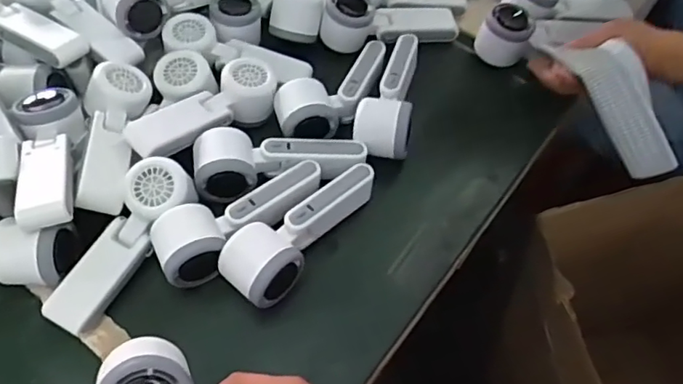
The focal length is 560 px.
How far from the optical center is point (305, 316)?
1.634ft

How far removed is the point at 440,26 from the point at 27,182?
0.481m

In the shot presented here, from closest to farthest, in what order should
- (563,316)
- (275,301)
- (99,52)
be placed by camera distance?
(275,301) → (99,52) → (563,316)

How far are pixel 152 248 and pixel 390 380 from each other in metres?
0.519

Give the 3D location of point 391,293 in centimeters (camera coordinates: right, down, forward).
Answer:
(4.5, 9.2, 50.6)

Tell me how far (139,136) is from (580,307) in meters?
1.142

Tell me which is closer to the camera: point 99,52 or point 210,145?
point 210,145

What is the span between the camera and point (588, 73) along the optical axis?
0.555m

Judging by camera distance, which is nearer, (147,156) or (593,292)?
(147,156)

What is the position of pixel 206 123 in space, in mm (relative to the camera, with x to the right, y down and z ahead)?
(-133, -68, 547)

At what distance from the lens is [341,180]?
525 mm

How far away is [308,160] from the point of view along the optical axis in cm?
53.4

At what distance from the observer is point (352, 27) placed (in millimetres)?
649

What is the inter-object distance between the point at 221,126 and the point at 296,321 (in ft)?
0.665

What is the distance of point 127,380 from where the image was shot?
330mm

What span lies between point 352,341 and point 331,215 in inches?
4.54

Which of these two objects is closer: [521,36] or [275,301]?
[275,301]

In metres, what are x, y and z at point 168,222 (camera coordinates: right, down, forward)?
(-0.153, 0.027, 0.490)

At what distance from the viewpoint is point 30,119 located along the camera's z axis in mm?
521

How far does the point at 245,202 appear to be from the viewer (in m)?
0.501

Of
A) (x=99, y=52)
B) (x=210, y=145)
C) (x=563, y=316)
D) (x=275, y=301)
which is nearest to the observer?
(x=275, y=301)

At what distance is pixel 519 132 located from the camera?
0.669 metres

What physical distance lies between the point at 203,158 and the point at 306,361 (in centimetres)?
20.7
